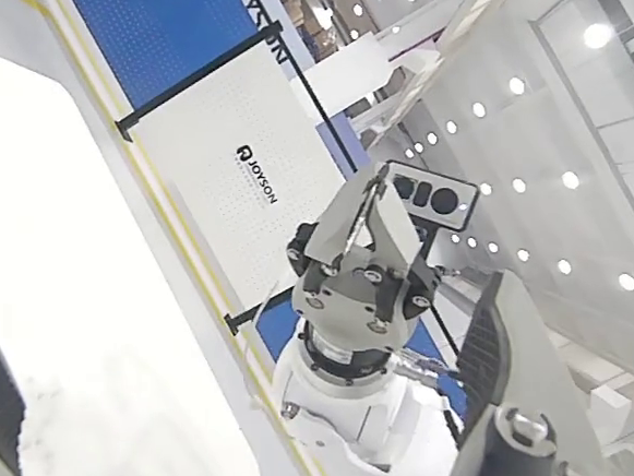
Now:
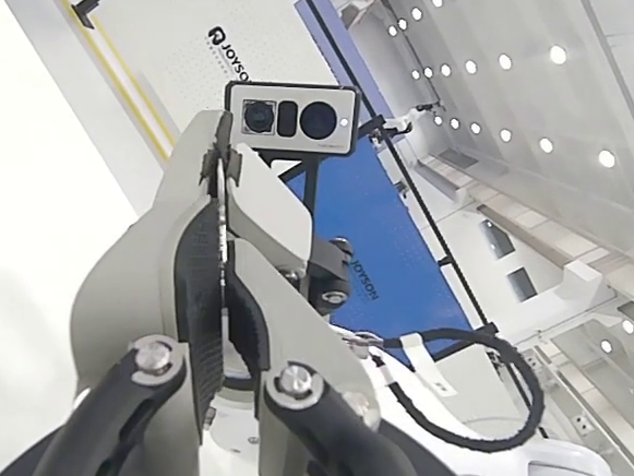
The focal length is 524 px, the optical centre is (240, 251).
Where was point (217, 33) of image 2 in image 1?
[245, 150]
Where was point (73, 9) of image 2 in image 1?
[116, 125]
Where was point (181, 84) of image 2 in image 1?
[210, 194]
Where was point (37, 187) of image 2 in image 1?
[97, 272]
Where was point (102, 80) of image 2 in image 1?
[136, 187]
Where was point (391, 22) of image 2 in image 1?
[407, 145]
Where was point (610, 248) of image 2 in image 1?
out of view
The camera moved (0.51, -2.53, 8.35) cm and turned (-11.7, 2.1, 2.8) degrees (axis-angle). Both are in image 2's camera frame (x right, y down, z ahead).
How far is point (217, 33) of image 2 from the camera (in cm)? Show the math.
Same point in image 1: (245, 150)
Lens distortion: small
Without the rotation = (245, 150) rotated by (11.7, -2.1, -2.8) degrees = (217, 33)
Shift in x = 217 - 217 = 0 px, too small to triangulate
Depth ≈ 294.9 cm
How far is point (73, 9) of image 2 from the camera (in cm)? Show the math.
Same point in image 1: (116, 125)
Lens distortion: small
Without the rotation = (116, 125) rotated by (11.7, -2.1, -2.8) degrees = (76, 10)
Shift in x = 76 - 73 = 3 px, too small to triangulate
Depth ≈ 296.3 cm
